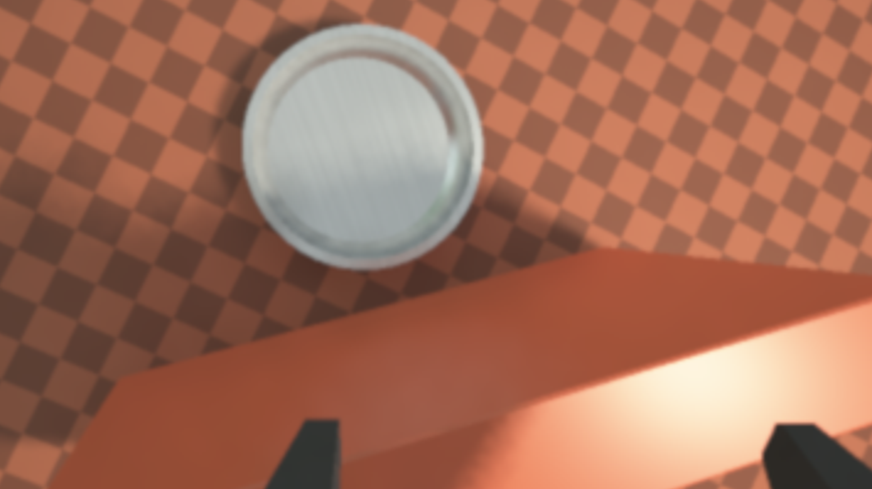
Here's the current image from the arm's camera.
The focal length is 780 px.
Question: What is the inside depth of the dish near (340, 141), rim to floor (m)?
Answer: 0.011 meters.

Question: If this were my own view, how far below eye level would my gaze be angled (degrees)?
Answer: 75°.

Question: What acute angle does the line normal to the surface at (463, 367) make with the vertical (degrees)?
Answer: 90°.

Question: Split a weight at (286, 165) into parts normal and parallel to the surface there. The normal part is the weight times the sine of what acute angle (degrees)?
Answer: 90°.

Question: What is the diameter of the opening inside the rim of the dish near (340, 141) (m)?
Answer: 0.075 meters.

